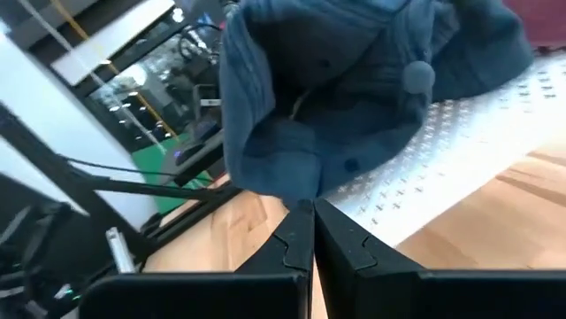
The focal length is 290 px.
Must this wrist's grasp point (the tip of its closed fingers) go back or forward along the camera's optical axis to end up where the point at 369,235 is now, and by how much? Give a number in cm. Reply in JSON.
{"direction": "back", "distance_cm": 3.6}

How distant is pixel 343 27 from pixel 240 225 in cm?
47.0

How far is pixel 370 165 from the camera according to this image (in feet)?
0.600

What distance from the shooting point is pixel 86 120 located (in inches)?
124.04

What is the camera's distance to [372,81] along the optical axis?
6.95 inches

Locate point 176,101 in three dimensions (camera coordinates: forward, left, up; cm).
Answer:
(364.3, 143.2, 74.8)

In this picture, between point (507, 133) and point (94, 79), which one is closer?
point (507, 133)

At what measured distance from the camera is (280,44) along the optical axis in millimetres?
163

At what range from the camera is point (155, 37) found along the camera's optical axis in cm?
337.6

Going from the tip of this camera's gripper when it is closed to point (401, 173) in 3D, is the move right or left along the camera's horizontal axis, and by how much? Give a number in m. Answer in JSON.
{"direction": "right", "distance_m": 0.065}

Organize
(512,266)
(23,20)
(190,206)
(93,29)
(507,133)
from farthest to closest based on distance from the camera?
(93,29) → (23,20) → (190,206) → (512,266) → (507,133)

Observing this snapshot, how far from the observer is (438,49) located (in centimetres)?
18.4

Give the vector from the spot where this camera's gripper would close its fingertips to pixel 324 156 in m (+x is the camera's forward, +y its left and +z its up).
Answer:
(0.080, -0.013, 0.021)

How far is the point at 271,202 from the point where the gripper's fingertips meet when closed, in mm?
463

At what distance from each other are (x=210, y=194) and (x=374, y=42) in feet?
1.917

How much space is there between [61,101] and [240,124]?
371.6 cm

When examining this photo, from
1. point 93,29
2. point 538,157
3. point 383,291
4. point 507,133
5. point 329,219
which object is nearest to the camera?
point 383,291

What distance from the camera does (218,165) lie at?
41.24 inches

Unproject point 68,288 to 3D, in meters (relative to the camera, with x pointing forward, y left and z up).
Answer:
(0.713, 0.555, -0.323)

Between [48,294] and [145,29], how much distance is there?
3.410m

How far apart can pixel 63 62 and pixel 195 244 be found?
11.950 feet

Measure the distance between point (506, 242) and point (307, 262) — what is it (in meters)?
0.279

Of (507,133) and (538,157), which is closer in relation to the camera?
(507,133)

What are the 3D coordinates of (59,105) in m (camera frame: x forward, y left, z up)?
(2.929, 2.370, 0.560)

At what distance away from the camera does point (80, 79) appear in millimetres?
3216

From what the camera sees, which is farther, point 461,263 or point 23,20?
point 23,20

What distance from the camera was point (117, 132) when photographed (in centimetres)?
350.7
